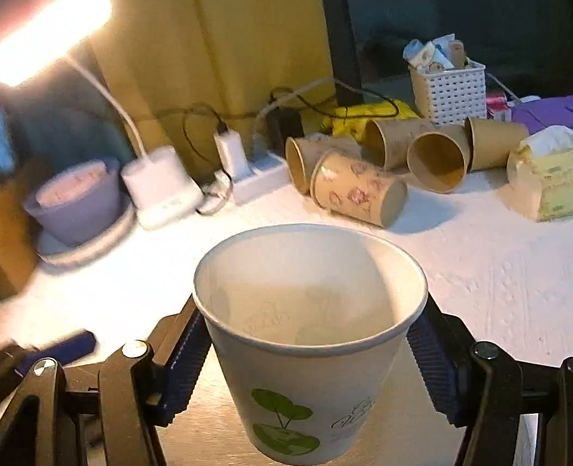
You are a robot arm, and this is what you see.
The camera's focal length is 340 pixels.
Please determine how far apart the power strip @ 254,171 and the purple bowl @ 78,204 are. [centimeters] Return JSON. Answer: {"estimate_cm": 25.3}
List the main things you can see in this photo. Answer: A white cup with green leaf shapes, black gripper fingers, several brown paper cups, a lit lamp, a purple bowl and a white basket on a white table.
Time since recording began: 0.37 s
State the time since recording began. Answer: 0.37 s
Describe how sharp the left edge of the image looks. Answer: Blurry and out of focus
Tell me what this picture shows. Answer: A black gripper is around a white cup with green leaf shapes above a white table, with brown cups and other items toward the back.
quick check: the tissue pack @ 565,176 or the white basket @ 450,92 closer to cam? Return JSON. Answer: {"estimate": "tissue pack"}
